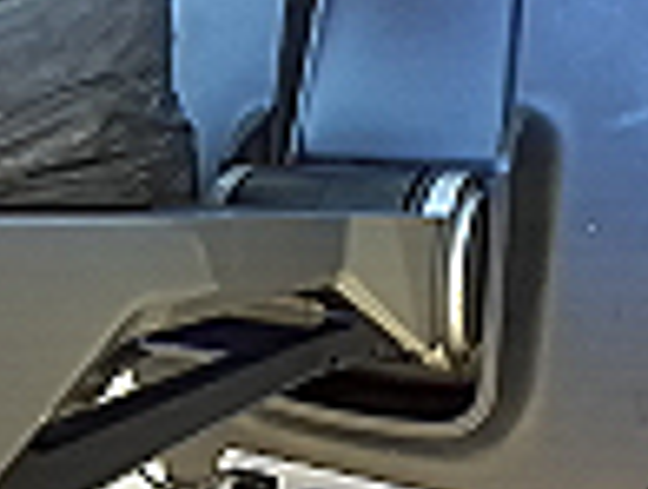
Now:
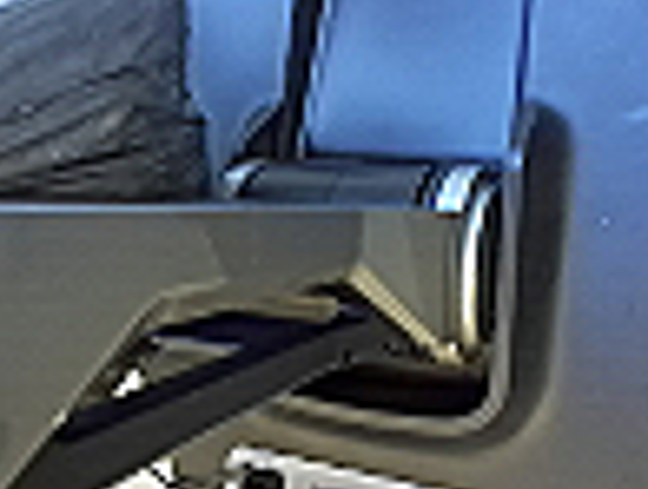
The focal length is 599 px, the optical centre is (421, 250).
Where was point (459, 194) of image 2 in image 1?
[446, 201]
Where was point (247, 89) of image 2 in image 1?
[238, 93]
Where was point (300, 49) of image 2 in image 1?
[294, 44]
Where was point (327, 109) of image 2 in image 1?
[320, 111]
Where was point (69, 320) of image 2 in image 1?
[51, 325]
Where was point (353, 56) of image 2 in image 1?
[346, 58]
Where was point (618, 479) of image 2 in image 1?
[606, 479]
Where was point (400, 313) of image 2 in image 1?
[387, 320]
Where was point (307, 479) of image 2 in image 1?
[299, 478]
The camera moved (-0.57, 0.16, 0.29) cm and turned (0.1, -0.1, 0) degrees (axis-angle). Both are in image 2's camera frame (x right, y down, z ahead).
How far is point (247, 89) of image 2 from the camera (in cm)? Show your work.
In image 1: (238, 93)
Lens distortion: small
With the camera's turn undone = (238, 93) rotated by (-0.1, 0.1, 0) degrees = (239, 94)
Parallax in x = 239 - 247 = -8 px, too small to triangulate
Estimated depth ≈ 48.5 cm
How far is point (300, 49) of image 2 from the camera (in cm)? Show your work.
In image 1: (294, 44)
Lens distortion: small
With the camera's turn undone = (294, 44) rotated by (-0.1, 0.1, 0) degrees = (295, 45)
Parallax in x = 295 - 300 = -5 px, too small to triangulate
Estimated depth ≈ 48.8 cm
